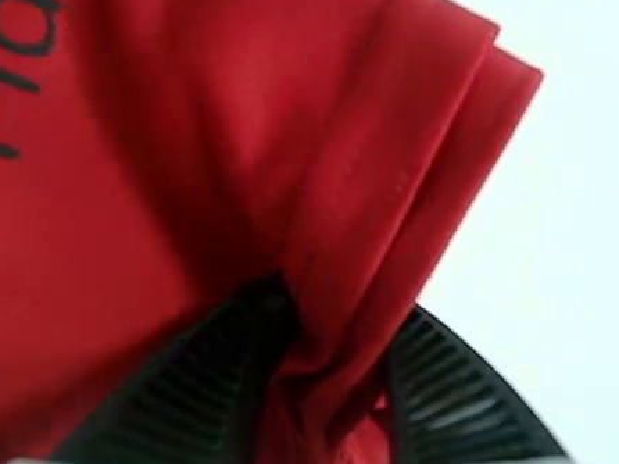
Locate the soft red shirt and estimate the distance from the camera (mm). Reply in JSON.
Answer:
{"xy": [106, 153], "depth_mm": 133}

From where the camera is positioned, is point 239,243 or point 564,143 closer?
point 239,243

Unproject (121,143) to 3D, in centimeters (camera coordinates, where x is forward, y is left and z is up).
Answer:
(13.3, 3.9, 1.8)

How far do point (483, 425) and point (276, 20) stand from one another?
0.09m

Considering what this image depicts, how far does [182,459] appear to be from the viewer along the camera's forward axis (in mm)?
86

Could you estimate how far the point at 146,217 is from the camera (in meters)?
0.14

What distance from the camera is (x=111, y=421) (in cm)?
9.3

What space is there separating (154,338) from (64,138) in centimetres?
4.6

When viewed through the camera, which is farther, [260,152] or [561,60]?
[561,60]

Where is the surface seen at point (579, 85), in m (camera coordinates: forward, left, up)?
(0.263, -0.117, 0.064)

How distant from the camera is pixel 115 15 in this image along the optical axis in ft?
0.42

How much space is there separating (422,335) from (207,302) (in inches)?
2.09

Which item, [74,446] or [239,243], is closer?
[74,446]

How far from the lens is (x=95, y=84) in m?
0.13

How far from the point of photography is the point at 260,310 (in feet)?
0.40

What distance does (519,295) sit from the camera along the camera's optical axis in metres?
0.25

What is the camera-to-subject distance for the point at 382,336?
0.372 feet

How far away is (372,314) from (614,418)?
20.7cm
